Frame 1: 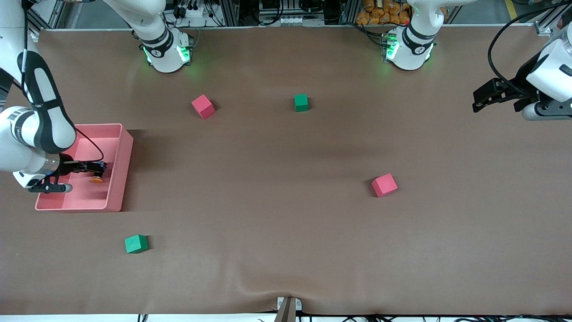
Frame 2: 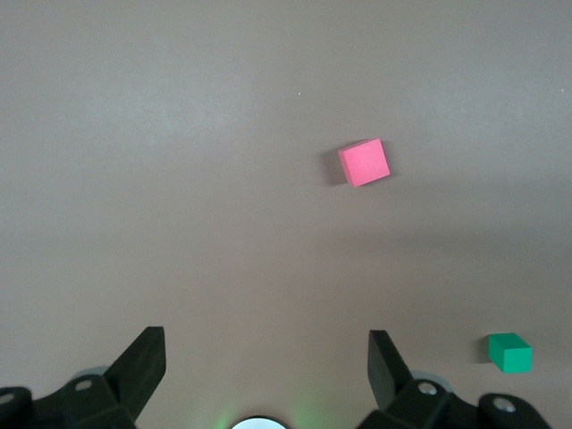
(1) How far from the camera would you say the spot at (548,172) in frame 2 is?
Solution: Roughly 23.5 inches.
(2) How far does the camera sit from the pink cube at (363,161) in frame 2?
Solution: Roughly 21.4 inches.
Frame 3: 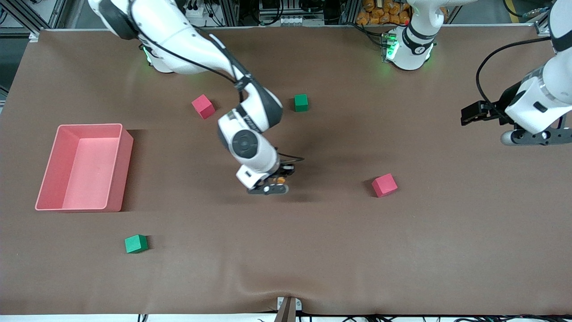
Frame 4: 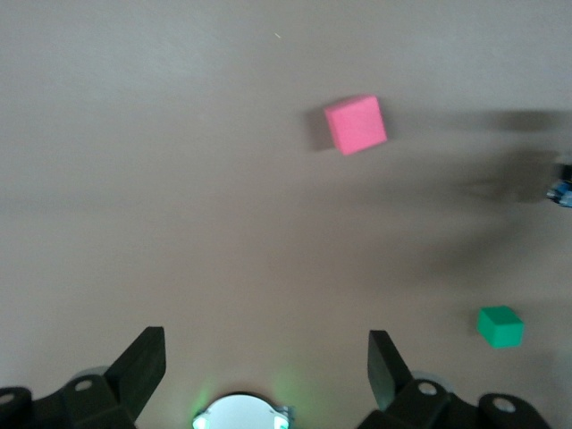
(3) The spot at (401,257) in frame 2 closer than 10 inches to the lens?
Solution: No.
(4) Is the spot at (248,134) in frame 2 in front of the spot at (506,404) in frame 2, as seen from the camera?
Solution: No.
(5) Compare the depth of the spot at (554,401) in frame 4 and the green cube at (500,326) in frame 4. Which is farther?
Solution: The spot at (554,401) in frame 4.
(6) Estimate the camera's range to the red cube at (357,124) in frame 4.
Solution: Roughly 17.7 inches.
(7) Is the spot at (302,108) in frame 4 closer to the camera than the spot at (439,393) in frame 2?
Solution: No.
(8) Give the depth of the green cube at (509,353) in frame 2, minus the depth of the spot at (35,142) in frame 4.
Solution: 4.8 inches.
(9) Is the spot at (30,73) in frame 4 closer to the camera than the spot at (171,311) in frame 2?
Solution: Yes.
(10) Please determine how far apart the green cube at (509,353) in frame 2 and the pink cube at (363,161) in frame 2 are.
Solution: Roughly 17.4 inches.
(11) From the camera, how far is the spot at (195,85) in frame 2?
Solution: Roughly 22.7 inches.
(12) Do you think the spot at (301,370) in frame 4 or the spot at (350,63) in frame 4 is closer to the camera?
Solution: The spot at (350,63) in frame 4.
